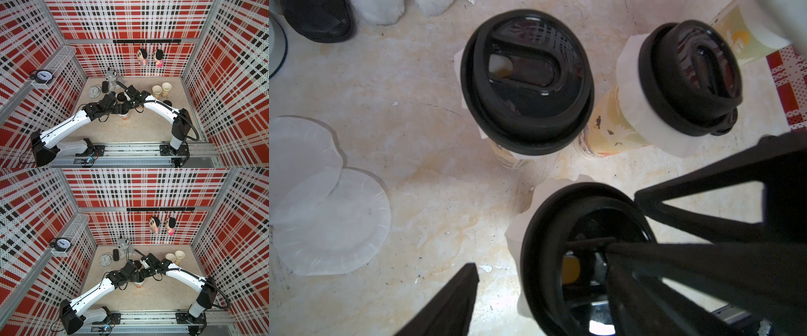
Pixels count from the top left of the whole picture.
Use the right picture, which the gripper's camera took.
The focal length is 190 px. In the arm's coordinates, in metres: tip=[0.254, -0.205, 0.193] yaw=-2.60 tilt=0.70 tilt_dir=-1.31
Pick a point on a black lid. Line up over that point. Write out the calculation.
Black lid: pixel (584, 220)
Going straight down, the gripper lands at: (540, 272)
Offset right in the image ~ 0.023 m
Offset up in the image ~ 0.023 m
Image right, in the arm's axes = (cos(yaw), sin(yaw)) = (cos(-2.60), sin(-2.60)) = (-0.857, -0.516)
Image up, in the arm's axes = (-sin(yaw), cos(yaw)) = (0.516, -0.857)
Move = offset right * image right + offset up * image up = 0.023 * (-0.857, -0.516) + 0.023 * (0.516, -0.857) = (-0.008, -0.032) m
Goal = tip + move = (0.254, -0.205) + (-0.008, -0.032) = (0.246, -0.237) m
Distance to move = sqrt((-0.008)**2 + (-0.032)**2) = 0.033 m
Lined up to begin with (within 0.02 m)? 0.033 >= 0.02, so no
